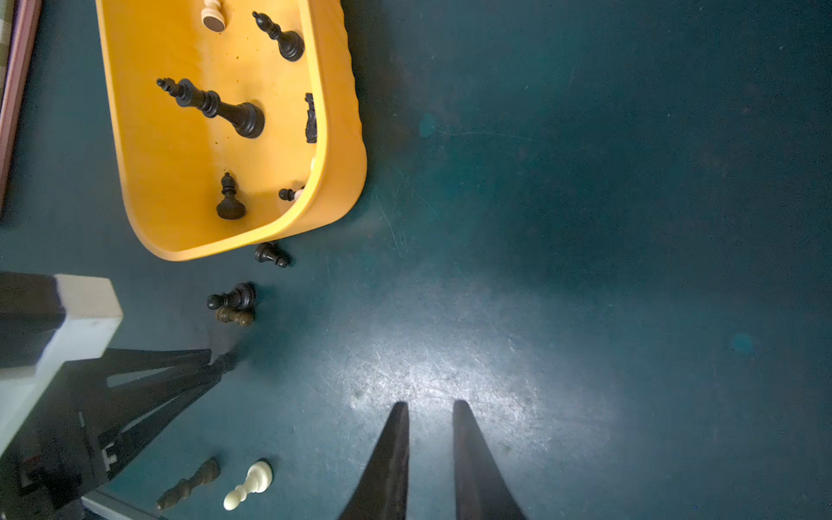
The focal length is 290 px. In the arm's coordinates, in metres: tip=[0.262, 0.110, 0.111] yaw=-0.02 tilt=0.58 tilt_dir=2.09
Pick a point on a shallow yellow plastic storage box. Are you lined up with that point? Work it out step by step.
Shallow yellow plastic storage box: pixel (177, 148)
Where the gripper would land: (471, 341)
Offset right in the image: about -0.224 m
Offset up in the image: about 0.132 m
Image right, in the arm's axes = (cos(yaw), sin(yaw)) = (cos(-0.02), sin(-0.02)) = (1.000, -0.020)
Image up, in the arm's axes = (-sin(yaw), cos(yaw)) = (0.020, 1.000)
Move = offset right * image right + offset up * image up = -0.224 * (1.000, -0.020) + 0.132 * (0.020, 1.000) = (-0.221, 0.136) m
Goal = tip + move = (0.262, 0.110) + (-0.221, 0.136) = (0.041, 0.246) m
Distance to move = sqrt((-0.221)^2 + 0.136^2) = 0.259 m
Lined up (within 0.02 m)? 0.259 >= 0.02, so no
